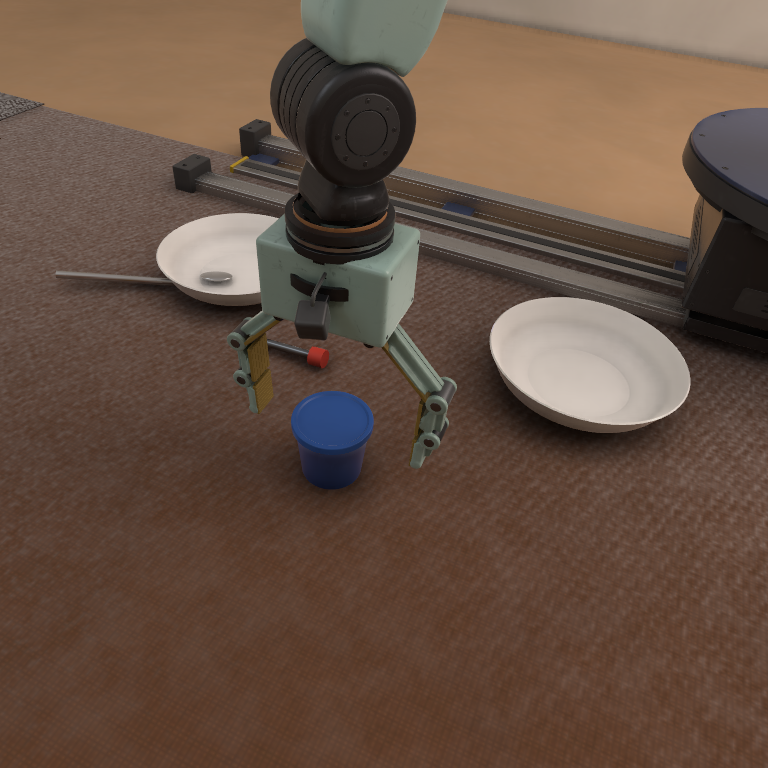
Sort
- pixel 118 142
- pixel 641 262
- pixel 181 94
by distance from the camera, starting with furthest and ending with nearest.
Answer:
1. pixel 181 94
2. pixel 118 142
3. pixel 641 262

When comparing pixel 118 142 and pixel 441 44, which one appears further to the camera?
pixel 441 44

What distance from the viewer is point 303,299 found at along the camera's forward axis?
0.528 m

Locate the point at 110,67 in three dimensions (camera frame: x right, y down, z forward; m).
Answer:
(-0.771, -0.892, 1.762)

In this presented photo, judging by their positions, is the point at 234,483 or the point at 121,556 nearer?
the point at 121,556

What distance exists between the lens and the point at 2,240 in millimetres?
1032

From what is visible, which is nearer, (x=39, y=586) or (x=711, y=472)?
(x=39, y=586)

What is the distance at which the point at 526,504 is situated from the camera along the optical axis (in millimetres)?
702

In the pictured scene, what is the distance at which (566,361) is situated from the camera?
886 mm

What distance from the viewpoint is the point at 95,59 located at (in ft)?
5.923

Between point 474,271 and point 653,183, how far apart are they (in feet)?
2.108

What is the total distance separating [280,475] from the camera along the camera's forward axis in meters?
0.709

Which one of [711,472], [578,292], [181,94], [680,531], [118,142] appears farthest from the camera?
[181,94]

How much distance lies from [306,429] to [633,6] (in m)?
2.379

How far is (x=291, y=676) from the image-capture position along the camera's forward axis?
54.6 cm

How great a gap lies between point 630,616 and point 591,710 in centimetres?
10.7

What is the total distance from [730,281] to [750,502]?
31.3 centimetres

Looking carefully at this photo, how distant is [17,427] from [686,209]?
1302 mm

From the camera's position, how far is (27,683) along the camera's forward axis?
52.7 cm

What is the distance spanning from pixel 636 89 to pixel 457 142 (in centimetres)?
80.9

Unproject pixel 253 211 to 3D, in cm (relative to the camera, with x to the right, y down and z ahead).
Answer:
(-24.3, -32.1, 116.4)

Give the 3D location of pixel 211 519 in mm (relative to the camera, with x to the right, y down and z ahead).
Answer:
(-182, 143, 660)

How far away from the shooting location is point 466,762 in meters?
0.505
